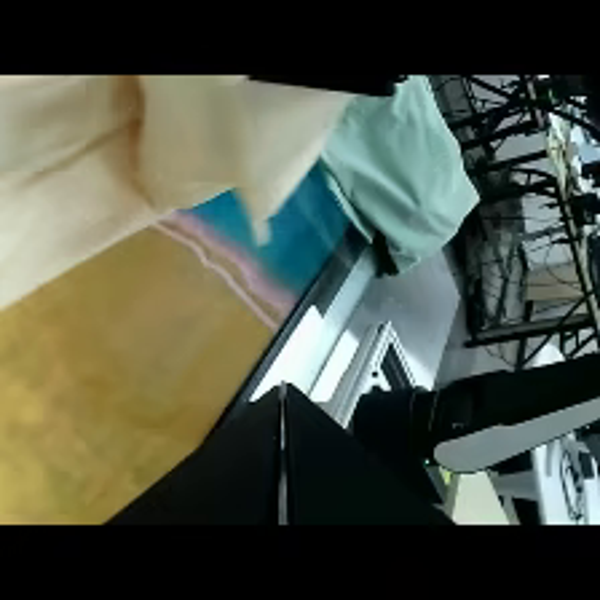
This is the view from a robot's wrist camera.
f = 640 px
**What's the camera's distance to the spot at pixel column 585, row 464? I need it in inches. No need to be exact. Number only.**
76

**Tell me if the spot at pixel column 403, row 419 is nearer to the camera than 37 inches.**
yes

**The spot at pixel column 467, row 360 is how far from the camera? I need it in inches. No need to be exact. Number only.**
136

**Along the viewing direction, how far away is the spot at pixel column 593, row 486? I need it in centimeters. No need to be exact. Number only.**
208

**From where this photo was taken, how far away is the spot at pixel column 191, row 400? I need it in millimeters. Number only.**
567

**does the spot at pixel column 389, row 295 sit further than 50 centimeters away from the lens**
yes

